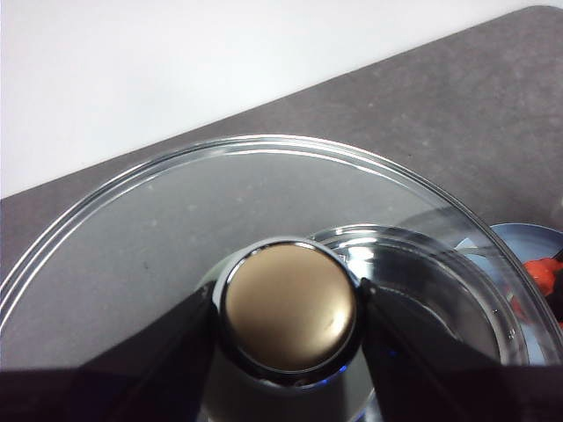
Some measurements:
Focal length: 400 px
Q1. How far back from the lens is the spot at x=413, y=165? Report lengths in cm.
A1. 66.1cm

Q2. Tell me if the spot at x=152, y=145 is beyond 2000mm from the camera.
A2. no

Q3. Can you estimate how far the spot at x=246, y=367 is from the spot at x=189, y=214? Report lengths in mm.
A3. 111mm

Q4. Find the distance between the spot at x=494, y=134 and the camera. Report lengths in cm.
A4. 68.7cm

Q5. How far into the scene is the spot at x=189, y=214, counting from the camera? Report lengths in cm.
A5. 19.8cm

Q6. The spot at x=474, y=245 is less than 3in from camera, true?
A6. no

